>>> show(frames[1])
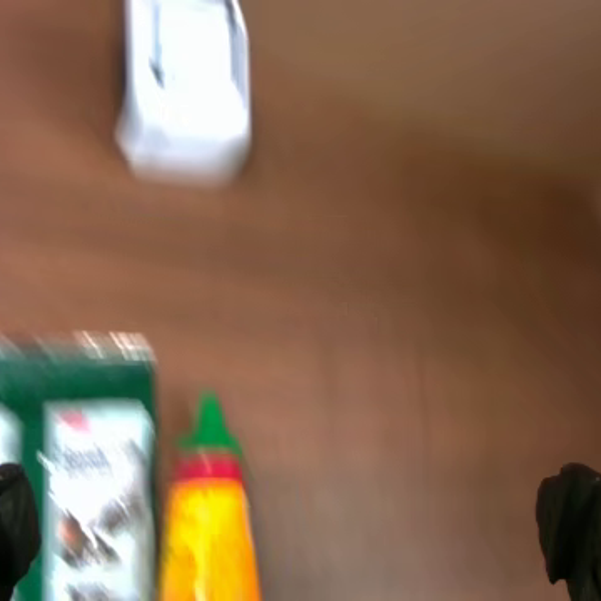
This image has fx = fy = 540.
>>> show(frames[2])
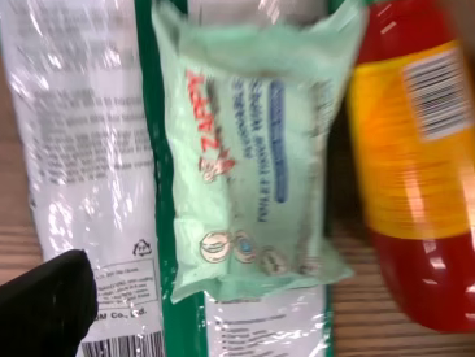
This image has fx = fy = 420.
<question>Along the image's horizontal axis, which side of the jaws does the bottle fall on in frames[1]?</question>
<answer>Left</answer>
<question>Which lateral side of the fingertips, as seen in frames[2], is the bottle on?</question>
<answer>Right</answer>
